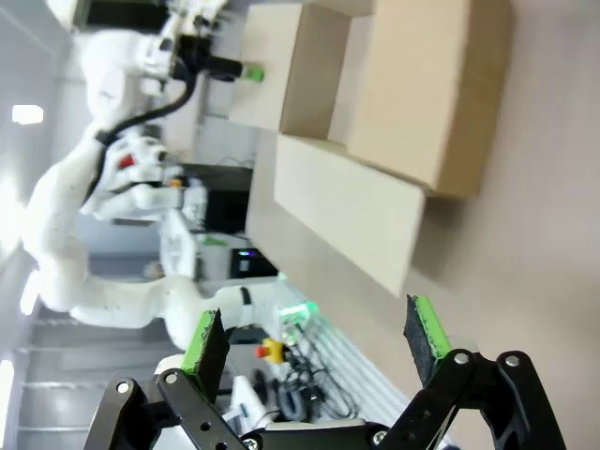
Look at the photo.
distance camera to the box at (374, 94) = 38 centimetres
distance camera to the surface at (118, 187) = 168 centimetres
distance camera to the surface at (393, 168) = 36 centimetres
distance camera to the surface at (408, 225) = 34 centimetres
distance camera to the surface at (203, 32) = 53 centimetres
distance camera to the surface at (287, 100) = 56 centimetres
